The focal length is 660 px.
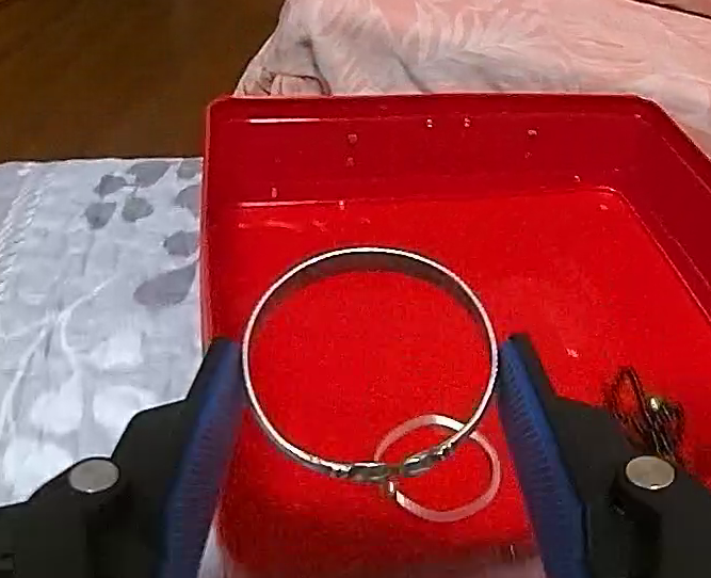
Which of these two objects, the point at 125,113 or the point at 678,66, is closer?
the point at 678,66

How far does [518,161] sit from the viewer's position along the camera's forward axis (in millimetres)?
355

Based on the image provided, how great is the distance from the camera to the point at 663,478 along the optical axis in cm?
7.7

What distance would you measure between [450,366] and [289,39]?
55.3cm

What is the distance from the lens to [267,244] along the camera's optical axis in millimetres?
328

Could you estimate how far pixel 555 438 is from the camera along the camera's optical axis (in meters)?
0.090

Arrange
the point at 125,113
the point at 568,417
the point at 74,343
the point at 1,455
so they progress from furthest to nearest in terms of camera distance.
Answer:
the point at 125,113 → the point at 74,343 → the point at 1,455 → the point at 568,417

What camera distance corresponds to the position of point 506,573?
0.173 m

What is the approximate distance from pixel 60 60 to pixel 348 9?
3.365 feet

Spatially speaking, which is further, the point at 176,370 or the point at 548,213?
the point at 548,213

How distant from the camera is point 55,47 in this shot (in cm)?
144.2

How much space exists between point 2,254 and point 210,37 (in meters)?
1.416

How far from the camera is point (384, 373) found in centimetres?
27.9

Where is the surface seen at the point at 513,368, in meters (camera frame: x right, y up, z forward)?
(0.027, -0.014, 0.110)

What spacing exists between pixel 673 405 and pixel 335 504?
0.143 metres

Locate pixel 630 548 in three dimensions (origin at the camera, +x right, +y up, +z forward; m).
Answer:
(0.033, -0.033, 0.071)

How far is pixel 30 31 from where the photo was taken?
1.495m

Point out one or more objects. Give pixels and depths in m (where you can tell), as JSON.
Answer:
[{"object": "silver bangle", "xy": [370, 362]}, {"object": "red box", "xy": [637, 201], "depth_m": 0.367}, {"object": "smaller clear ring", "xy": [438, 466]}]
